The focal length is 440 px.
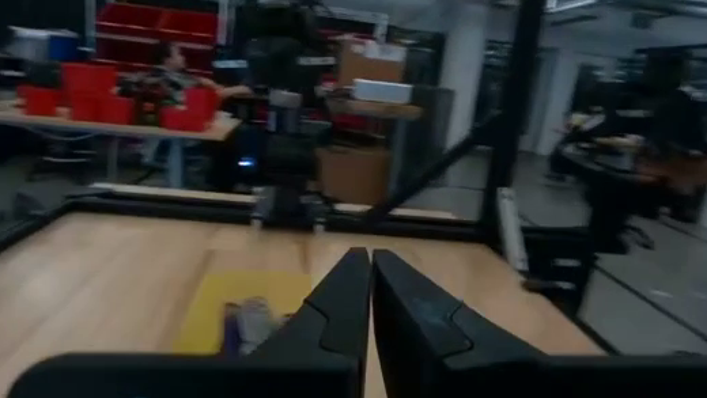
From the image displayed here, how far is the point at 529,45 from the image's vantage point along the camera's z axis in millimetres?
724

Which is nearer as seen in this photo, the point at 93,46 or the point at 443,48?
the point at 93,46

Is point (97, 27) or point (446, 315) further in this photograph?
point (97, 27)

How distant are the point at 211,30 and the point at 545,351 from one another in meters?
4.16

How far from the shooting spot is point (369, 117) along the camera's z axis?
265.3cm

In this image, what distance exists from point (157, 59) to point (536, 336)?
3987mm

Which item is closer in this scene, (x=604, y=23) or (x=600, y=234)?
(x=600, y=234)

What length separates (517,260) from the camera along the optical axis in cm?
73.7

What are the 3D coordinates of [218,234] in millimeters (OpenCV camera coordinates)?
(-220, 57, 707)

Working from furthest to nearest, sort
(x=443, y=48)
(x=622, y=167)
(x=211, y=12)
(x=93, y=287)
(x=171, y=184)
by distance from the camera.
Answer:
1. (x=443, y=48)
2. (x=211, y=12)
3. (x=171, y=184)
4. (x=622, y=167)
5. (x=93, y=287)

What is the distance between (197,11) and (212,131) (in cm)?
266.0

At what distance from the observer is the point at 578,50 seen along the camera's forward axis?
5052mm

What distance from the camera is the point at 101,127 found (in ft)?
6.70

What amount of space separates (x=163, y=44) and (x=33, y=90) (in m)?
1.74

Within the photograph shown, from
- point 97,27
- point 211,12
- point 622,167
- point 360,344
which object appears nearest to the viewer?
point 360,344

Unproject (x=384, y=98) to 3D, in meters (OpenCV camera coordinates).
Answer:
(0.168, -0.562, 2.466)

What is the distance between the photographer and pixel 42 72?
7.396 ft

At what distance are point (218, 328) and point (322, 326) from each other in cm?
34.6

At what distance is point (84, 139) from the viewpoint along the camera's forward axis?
381.3cm

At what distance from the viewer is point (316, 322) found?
0.07 meters

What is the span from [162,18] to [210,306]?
4189 mm

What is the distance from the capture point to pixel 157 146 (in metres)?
3.77

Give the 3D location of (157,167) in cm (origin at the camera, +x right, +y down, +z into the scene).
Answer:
(-175.2, -27.8, 384.2)
